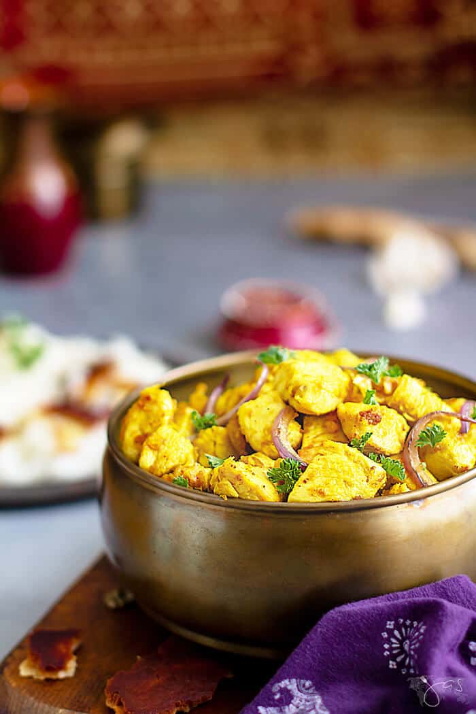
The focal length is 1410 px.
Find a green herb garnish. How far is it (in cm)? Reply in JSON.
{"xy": [379, 369], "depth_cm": 65.6}
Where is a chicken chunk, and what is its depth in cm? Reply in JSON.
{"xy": [338, 475], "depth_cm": 60.4}
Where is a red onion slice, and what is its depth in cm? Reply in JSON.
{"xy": [284, 436], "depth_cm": 63.5}
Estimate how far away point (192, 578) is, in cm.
62.1
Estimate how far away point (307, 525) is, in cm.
59.8
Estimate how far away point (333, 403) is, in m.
0.639
